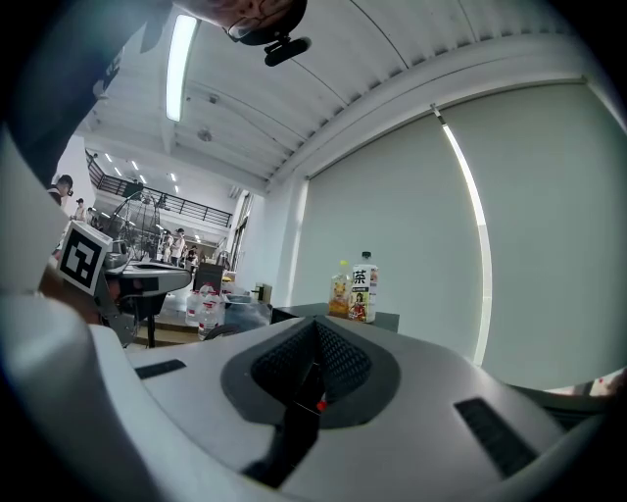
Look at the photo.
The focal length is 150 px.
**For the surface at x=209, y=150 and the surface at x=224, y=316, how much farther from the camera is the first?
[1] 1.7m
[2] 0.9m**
[2] 0.9m

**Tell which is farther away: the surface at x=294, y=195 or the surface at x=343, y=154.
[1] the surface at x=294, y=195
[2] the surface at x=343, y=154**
[1] the surface at x=294, y=195

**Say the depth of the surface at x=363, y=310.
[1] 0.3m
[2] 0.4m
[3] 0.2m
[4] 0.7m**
[2] 0.4m

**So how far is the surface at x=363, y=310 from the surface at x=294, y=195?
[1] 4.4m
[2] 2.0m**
[2] 2.0m

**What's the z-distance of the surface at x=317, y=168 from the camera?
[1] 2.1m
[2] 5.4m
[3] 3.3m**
[1] 2.1m

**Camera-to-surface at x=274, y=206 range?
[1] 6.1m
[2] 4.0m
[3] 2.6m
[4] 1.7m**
[3] 2.6m

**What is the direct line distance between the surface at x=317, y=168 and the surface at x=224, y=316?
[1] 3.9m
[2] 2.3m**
[2] 2.3m

